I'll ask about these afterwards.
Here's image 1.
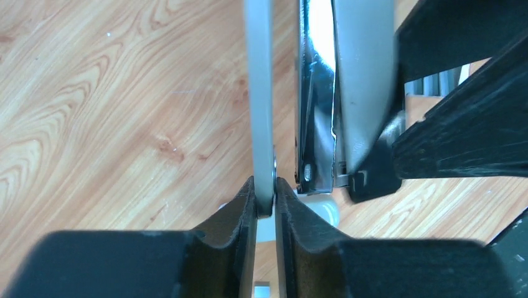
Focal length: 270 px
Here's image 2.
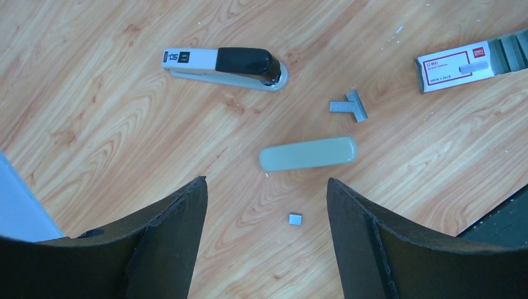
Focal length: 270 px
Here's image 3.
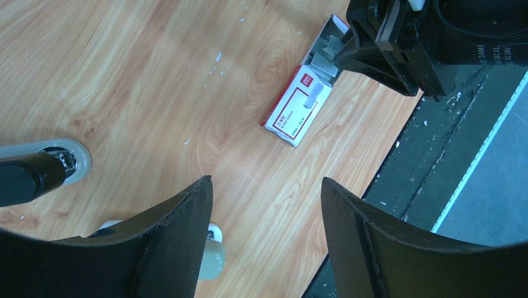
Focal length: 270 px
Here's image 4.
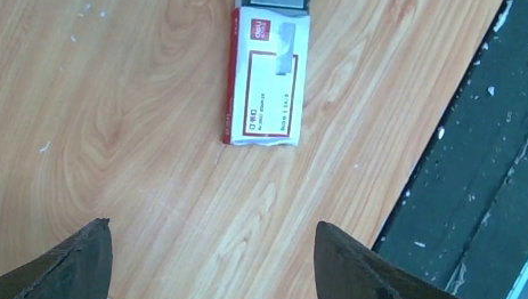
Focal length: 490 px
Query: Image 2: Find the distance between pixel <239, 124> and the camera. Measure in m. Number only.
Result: 0.340
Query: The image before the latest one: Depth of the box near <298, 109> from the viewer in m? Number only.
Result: 0.251
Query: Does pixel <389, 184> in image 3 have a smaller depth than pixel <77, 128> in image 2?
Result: Yep.
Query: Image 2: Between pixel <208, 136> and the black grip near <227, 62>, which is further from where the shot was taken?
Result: pixel <208, 136>
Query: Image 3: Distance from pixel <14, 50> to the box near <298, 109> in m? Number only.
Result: 0.221
